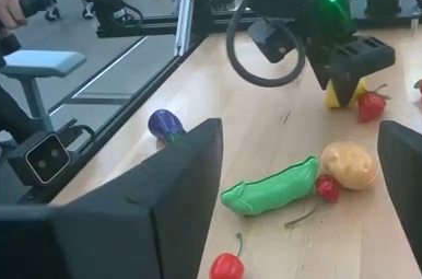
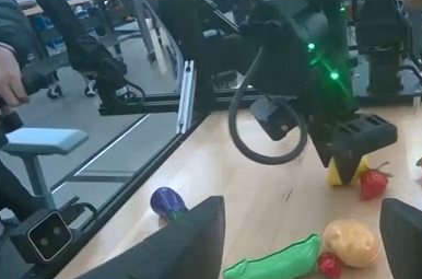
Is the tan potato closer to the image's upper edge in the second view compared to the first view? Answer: no
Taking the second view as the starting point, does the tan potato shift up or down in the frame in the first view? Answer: up
